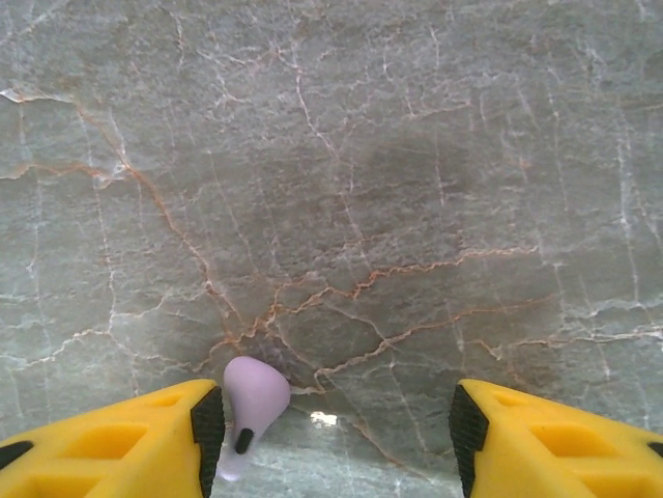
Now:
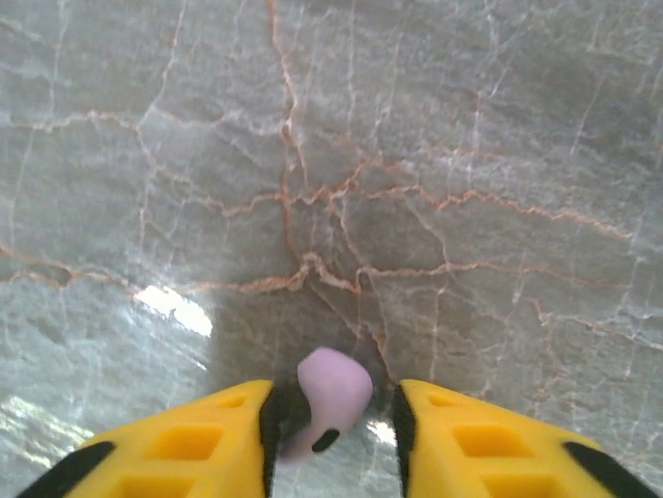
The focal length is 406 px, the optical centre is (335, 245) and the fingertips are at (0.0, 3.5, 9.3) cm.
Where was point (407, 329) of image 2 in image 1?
[380, 408]
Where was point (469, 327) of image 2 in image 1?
[433, 386]
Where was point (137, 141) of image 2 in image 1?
[112, 341]
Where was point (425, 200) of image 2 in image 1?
[340, 296]
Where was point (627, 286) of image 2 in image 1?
[559, 294]
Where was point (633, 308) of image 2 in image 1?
[577, 311]
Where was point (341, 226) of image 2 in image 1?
[284, 344]
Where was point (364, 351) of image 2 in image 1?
[352, 440]
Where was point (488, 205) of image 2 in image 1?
[394, 278]
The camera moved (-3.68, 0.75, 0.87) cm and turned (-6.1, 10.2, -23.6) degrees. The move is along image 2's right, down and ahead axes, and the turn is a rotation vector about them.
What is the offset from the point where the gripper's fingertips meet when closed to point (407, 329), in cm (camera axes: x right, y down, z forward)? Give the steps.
Match in image 1: (380, 408)
Lens distortion: small
With the camera's turn undone = (380, 408) rotated by (6.1, -10.2, 23.6) degrees = (251, 352)
Shift in x = 251 − 407 = -156 px
Pixels from centre = 251 − 335 = -84 px
Depth = (focal length × move right − pixels from centre × move ahead) / shift = (406 × (-3.68) − (-84) × 0.87) / (-156) = (-1494.08 − (-73.08)) / (-156) = -1421 / (-156) = 9.1 cm
Right of the camera = (x − centre x) × depth / focal length = (407 − 335) × 9.1 / 406 = 1.6 cm
Down from the camera = (y − centre y) × depth / focal length = (329 − 245) × 9.1 / 406 = 1.9 cm
Offset = (right, down, depth) − fingertips = (1.6, 1.9, 9.1) − (0.0, 3.5, 9.3) = (1.6, -1.6, -0.2) cm
If I closed now, would that point be between the fingertips? maybe
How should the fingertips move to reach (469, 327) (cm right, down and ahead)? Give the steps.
Match in image 1: (433, 386)
Lens distortion: small
With the camera's turn undone = (433, 386) rotated by (6.1, -10.2, 23.6) degrees = (306, 350)
Shift in x = 306 − 469 = -163 px
Pixels from centre = 306 − 335 = -29 px
Depth = (focal length × move right − pixels from centre × move ahead) / shift = (406 × (-3.68) − (-29) × 0.87) / (-163) = (-1494.08 − (-25.23)) / (-163) = -1468.85 / (-163) = 9.0 cm
Right of the camera = (x − centre x) × depth / focal length = (469 − 335) × 9.0 / 406 = 3.0 cm
Down from the camera = (y − centre y) × depth / focal length = (327 − 245) × 9.0 / 406 = 1.8 cm
Offset = (right, down, depth) − fingertips = (3.0, 1.8, 9.0) − (0.0, 3.5, 9.3) = (3.0, -1.7, -0.3) cm
If I closed now, would that point be between the fingertips? maybe
